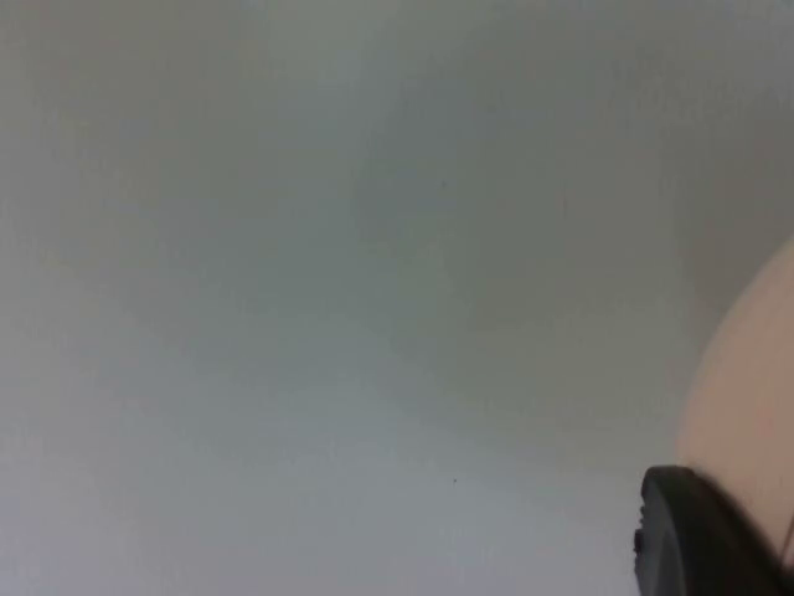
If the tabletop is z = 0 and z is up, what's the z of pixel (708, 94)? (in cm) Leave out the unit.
0.0
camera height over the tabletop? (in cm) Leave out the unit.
22.0
